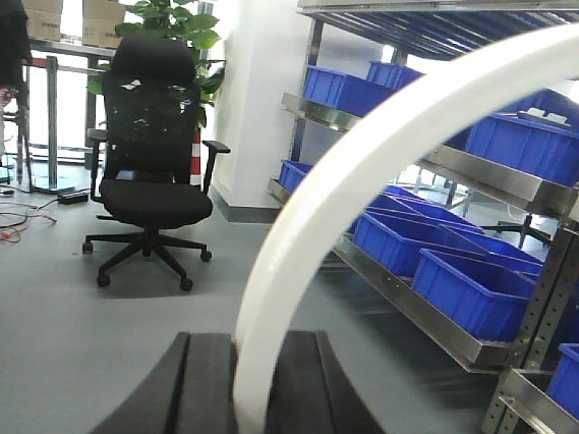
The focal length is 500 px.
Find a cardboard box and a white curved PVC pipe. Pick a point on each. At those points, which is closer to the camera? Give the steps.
Cardboard box: at (101, 35), depth ≈ 308.9 cm
White curved PVC pipe: at (482, 80), depth ≈ 7.6 cm
Compare the depths: 7.6 < 308.9
Answer: white curved PVC pipe
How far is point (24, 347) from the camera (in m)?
1.77
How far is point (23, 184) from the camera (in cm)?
319.7
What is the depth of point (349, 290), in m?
2.57
